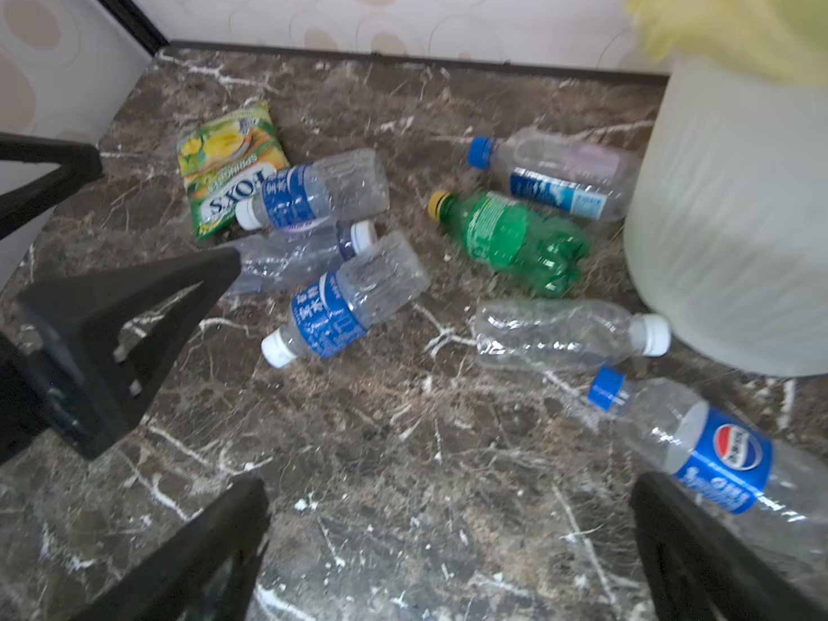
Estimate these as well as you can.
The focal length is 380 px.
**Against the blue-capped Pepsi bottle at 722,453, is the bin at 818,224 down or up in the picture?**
up

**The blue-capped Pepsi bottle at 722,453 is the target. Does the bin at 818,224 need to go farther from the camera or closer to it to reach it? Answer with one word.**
farther

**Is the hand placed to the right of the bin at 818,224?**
no

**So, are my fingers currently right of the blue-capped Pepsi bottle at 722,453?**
no

